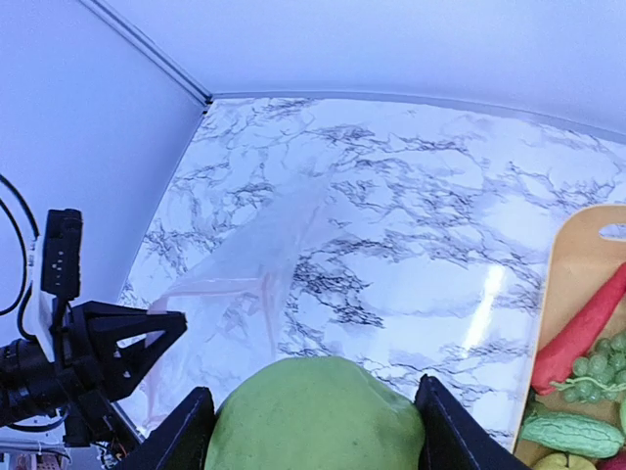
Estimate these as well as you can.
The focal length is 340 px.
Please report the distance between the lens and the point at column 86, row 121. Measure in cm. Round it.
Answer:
58
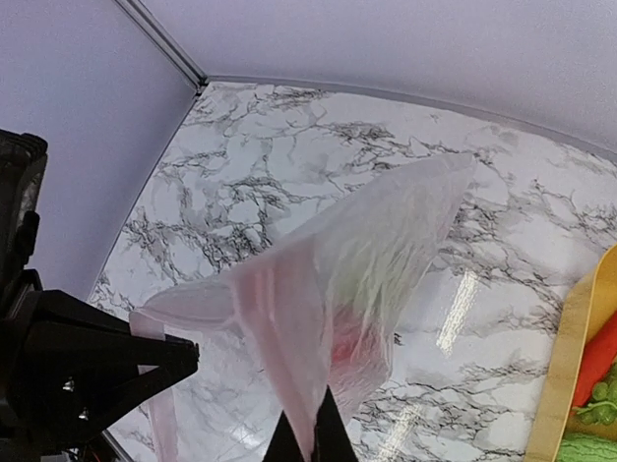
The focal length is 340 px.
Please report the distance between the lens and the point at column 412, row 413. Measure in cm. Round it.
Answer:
33
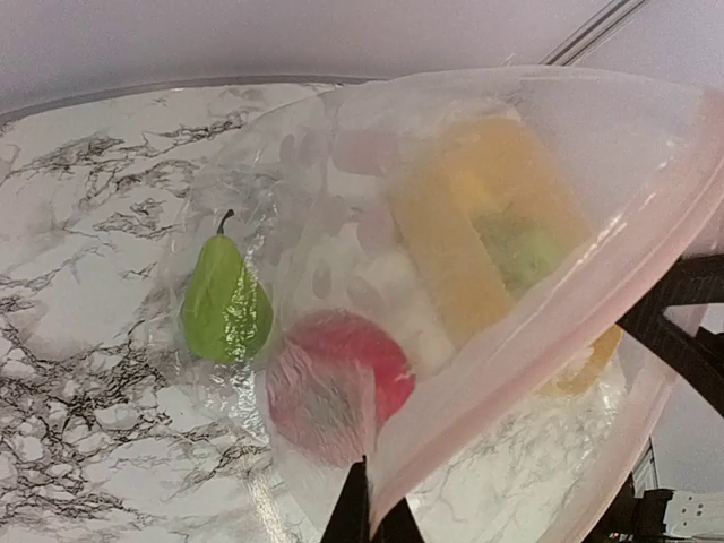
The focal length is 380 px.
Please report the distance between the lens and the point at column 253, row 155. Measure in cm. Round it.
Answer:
39
